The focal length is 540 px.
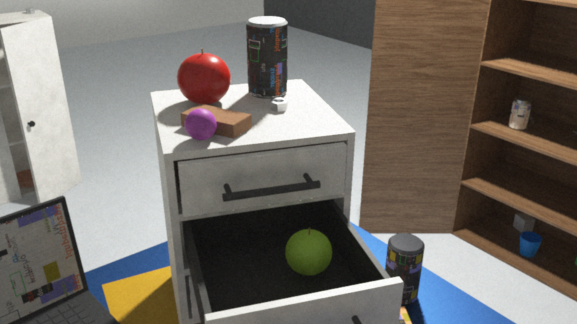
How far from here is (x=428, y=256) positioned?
216.3cm

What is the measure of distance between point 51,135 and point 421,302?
2.000 meters

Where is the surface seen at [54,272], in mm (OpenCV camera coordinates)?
(-420, 199, 973)

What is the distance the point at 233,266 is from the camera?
78.6 centimetres

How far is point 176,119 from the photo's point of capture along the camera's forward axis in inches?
31.70

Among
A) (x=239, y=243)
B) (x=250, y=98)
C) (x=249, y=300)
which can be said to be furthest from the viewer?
(x=250, y=98)

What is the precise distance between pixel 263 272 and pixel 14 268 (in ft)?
1.495

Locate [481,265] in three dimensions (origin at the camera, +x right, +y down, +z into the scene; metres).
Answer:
(0.753, 0.406, 2.107)

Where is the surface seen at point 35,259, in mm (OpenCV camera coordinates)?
(-441, 170, 943)

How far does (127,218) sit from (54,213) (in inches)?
58.71

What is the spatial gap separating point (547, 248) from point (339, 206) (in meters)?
1.692

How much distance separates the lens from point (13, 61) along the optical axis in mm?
2202

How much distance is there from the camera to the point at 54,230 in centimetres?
95.7

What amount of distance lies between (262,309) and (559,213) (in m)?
1.711

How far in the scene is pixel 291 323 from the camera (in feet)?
2.009

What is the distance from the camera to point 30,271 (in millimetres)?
942

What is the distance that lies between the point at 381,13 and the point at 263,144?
131.4 centimetres

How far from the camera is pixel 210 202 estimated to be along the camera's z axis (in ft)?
2.412

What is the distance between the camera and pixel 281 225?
863 mm

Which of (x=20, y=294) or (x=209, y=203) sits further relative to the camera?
(x=20, y=294)

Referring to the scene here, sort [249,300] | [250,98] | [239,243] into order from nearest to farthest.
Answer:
[249,300]
[239,243]
[250,98]

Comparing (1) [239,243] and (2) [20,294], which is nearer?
(1) [239,243]

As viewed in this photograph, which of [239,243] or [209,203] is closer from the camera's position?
[209,203]
